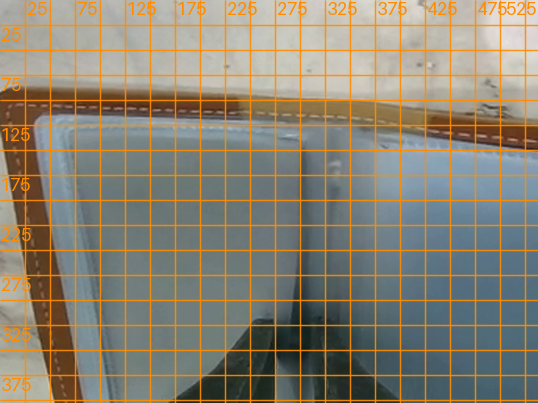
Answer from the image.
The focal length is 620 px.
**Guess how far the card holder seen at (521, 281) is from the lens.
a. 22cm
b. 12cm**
b.

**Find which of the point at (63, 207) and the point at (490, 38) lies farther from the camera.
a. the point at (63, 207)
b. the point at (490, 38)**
a.

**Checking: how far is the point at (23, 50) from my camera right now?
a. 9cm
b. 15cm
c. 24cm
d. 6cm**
b.

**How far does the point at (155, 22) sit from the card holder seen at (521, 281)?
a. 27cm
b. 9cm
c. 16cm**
b.

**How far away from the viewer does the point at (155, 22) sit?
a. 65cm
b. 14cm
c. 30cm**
b.

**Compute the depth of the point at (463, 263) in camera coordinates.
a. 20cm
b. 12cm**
b.

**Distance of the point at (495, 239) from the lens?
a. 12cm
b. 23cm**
a.

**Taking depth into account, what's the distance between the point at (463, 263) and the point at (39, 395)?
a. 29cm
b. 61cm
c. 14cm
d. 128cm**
c.

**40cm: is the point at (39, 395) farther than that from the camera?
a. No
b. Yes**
a.

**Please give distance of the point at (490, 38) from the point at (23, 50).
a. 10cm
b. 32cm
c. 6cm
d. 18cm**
a.

